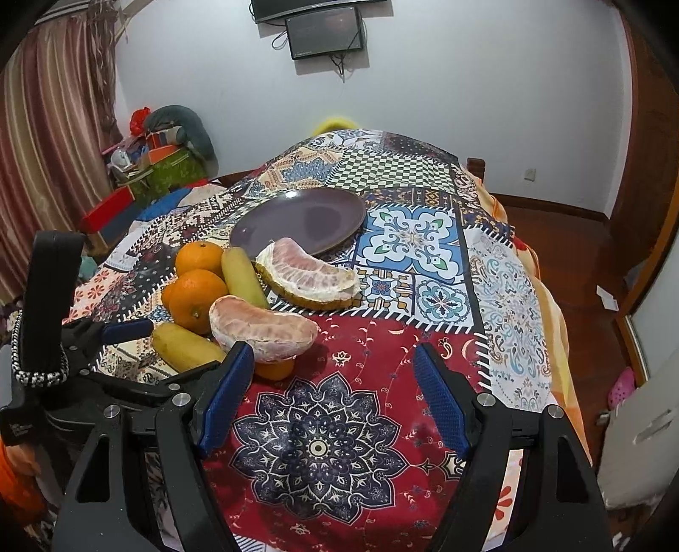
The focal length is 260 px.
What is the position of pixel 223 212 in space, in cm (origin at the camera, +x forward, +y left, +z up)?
(45.0, 20.1, 13.0)

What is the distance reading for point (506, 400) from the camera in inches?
6.47

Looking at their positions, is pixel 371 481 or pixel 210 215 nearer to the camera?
pixel 371 481

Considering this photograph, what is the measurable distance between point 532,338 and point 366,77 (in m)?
1.467

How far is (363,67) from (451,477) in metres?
1.591

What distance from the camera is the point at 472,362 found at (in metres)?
0.194

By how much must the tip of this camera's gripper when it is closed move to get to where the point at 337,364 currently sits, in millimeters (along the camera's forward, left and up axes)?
(67, -3, -27)

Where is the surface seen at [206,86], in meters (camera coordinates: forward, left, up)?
(1.212, 0.811, 1.266)

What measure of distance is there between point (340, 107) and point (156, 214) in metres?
1.120

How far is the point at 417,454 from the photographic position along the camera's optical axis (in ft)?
0.481

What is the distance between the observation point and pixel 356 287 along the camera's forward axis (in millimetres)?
236

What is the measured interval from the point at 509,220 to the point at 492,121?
2.017 feet

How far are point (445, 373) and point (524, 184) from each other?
1.846 metres

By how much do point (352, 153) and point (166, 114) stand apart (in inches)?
59.91

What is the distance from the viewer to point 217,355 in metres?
0.177

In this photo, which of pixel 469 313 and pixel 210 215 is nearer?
pixel 469 313

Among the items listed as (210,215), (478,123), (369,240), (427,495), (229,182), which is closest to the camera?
(427,495)

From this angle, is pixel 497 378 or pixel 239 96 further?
pixel 239 96

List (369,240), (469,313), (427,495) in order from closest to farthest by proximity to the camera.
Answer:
(427,495), (469,313), (369,240)

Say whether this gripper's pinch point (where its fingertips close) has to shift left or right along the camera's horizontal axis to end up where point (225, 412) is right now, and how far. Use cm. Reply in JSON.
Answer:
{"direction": "left", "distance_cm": 3.8}

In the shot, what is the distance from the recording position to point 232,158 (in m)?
1.584

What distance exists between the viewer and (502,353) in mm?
195

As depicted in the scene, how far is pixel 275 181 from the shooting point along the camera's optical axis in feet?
1.794

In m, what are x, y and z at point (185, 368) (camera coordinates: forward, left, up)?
(0.180, 0.117, -0.069)

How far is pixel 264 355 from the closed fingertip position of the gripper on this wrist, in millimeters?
58

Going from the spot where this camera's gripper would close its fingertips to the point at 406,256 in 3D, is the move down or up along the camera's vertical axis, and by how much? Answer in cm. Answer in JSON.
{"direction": "up", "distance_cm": 6.6}

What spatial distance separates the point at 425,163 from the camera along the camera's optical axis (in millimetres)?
553
